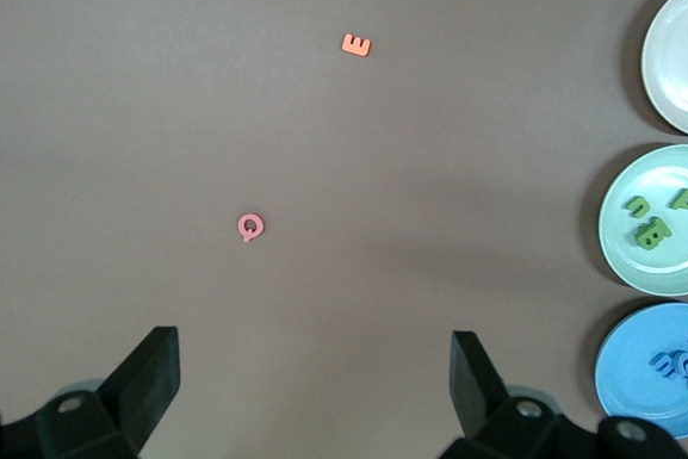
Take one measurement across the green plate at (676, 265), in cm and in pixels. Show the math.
Actual span ≈ 19.1 cm
Edges: (660, 149), (660, 295)
Apparent span = 295 - 149 = 146 px
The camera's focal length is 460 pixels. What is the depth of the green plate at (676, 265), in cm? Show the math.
Depth = focal length × actual span / apparent span = 460 × 19.1 / 146 = 60.2 cm
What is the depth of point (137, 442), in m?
0.12
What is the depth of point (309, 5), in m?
0.58
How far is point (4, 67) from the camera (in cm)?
59.2
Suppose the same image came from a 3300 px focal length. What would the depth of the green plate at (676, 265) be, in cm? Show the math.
Depth = focal length × actual span / apparent span = 3300 × 19.1 / 146 = 431.7 cm
